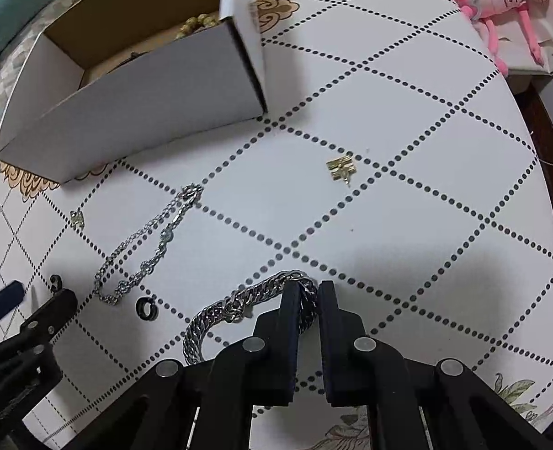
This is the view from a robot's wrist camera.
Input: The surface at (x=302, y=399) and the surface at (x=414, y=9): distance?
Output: about 260 millimetres
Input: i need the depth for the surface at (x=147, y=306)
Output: about 144 millimetres
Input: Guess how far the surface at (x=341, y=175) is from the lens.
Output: about 134 millimetres
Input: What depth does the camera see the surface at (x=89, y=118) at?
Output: about 114 millimetres
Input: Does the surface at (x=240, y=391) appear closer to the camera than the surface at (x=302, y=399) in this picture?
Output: yes
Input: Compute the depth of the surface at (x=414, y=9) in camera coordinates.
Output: about 142 millimetres
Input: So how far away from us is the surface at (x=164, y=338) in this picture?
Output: about 140 millimetres
